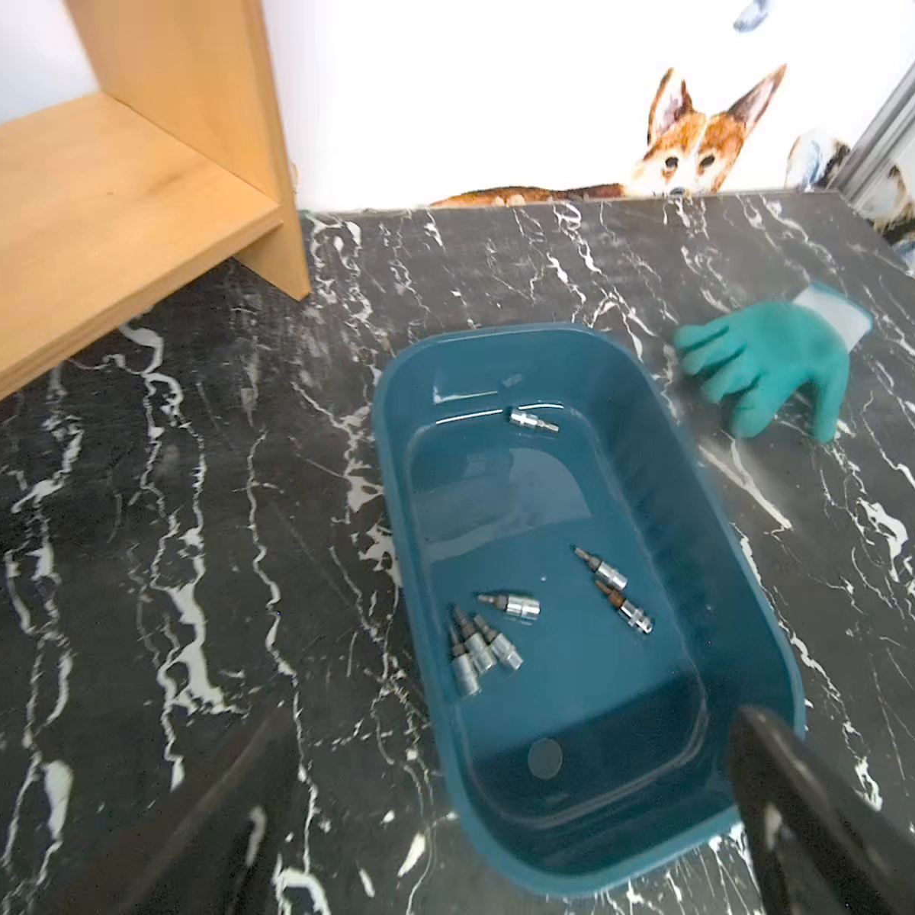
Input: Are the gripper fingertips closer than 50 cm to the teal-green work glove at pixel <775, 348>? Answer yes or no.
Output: Yes
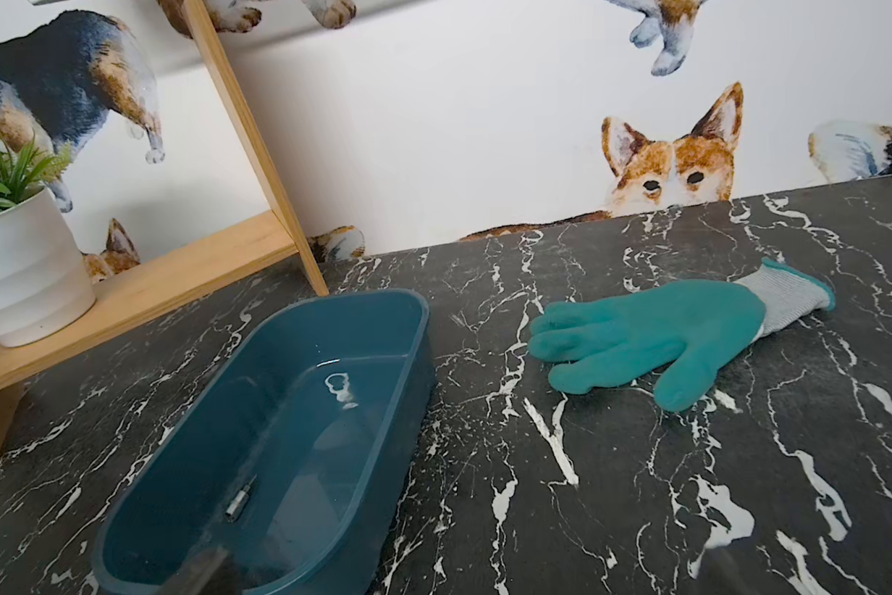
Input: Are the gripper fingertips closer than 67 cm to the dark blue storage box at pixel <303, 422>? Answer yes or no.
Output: Yes
